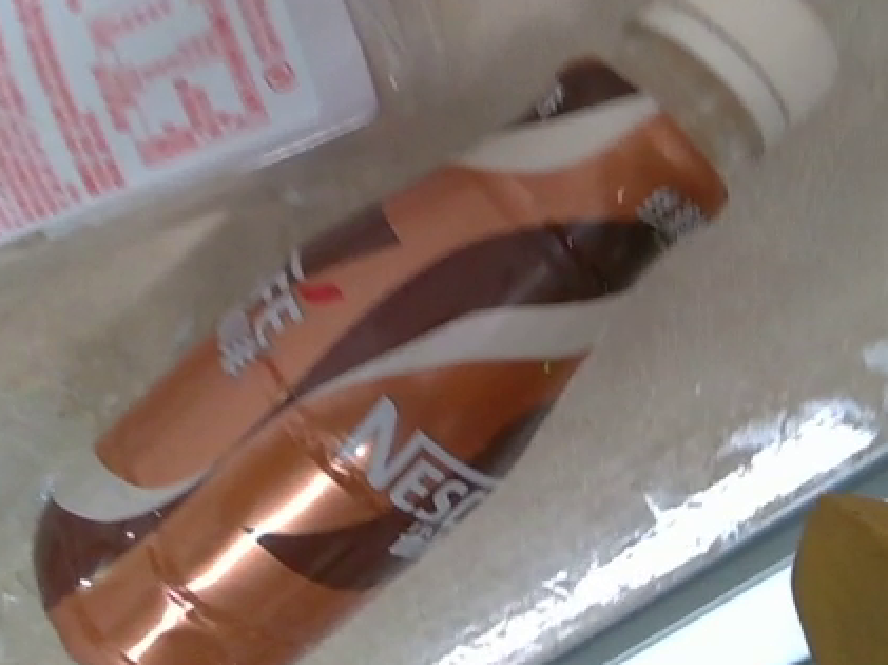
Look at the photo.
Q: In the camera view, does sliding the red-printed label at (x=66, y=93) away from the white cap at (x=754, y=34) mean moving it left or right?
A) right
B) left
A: B) left
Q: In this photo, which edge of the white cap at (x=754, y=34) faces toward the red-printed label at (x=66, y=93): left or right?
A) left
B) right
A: A) left
